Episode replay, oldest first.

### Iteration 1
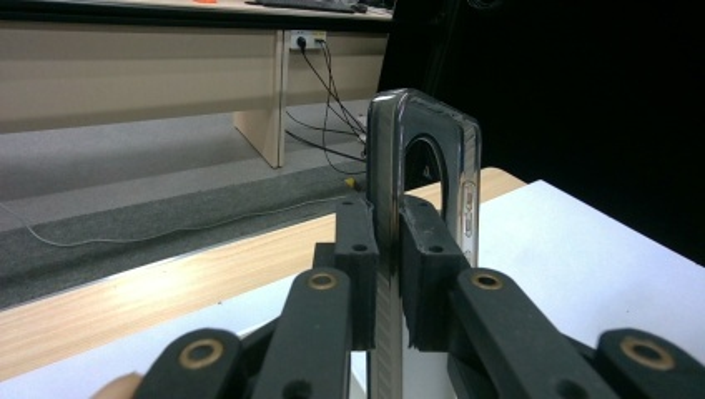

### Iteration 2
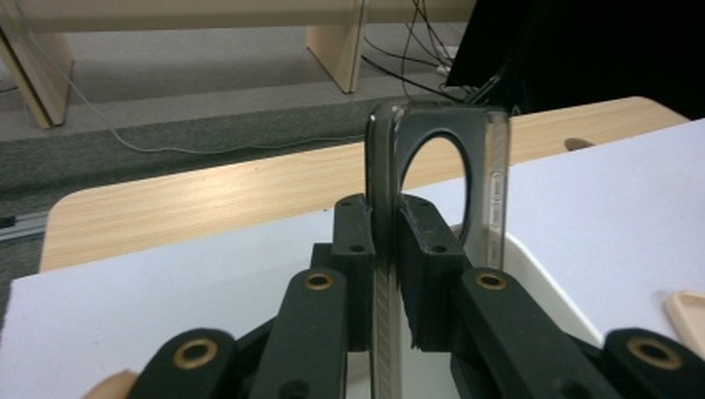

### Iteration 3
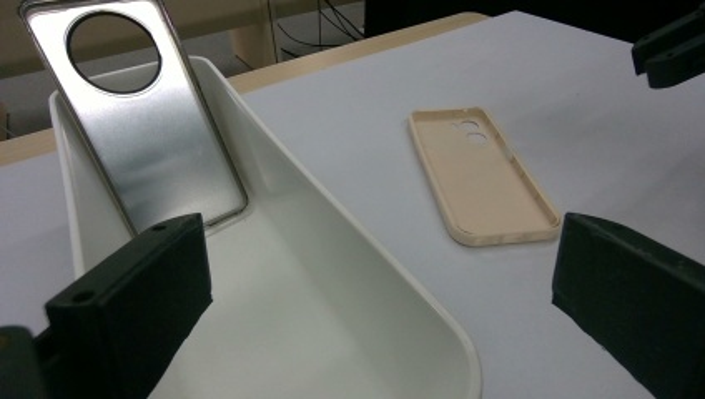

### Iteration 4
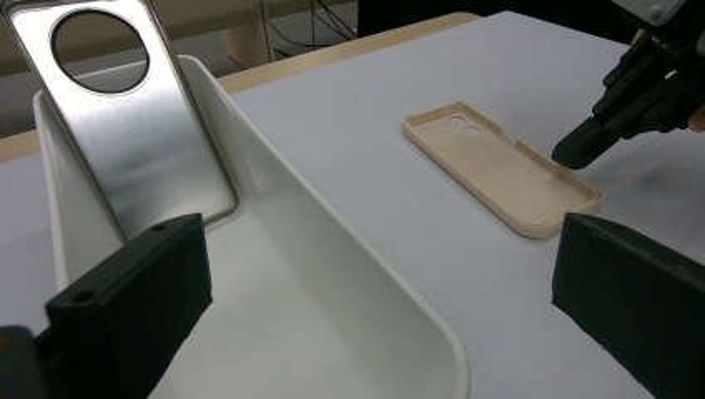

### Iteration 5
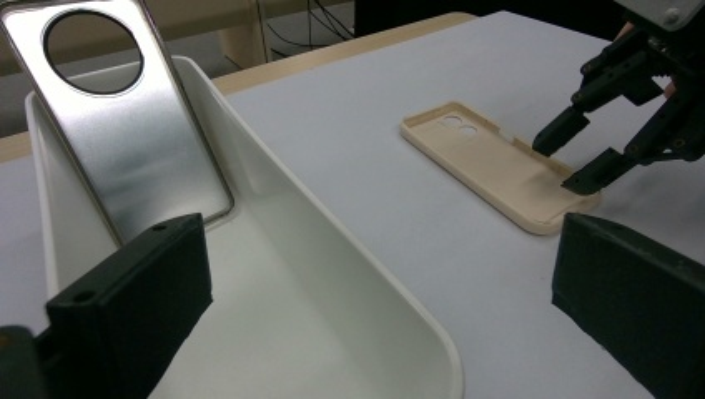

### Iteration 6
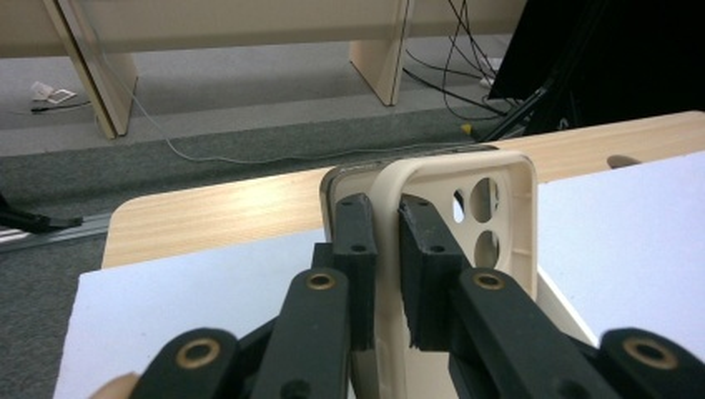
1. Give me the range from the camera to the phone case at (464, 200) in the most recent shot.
The camera is 165 millimetres from the phone case at (464, 200) in the most recent shot.
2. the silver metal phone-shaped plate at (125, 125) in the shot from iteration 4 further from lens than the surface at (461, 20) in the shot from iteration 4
No
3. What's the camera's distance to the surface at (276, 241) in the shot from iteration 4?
The depth is 241 millimetres.
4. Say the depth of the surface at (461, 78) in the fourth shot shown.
Around 443 millimetres.
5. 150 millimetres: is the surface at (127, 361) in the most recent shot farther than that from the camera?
Yes
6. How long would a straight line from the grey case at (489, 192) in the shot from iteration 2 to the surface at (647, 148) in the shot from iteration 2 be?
Roughly 427 millimetres in a straight line.
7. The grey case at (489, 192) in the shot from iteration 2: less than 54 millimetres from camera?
No
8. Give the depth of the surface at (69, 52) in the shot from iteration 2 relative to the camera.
1659 millimetres or so.
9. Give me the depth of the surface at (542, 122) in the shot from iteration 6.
I'd estimate 1415 millimetres.
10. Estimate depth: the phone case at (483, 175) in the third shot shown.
About 305 millimetres.
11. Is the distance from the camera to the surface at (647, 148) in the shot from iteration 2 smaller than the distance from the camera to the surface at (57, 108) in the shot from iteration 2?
Yes
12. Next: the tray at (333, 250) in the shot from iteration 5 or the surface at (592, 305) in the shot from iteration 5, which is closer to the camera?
The nearer one is the surface at (592, 305) in the shot from iteration 5.
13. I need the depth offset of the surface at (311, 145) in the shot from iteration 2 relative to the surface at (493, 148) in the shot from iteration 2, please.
By about 1334 millimetres.
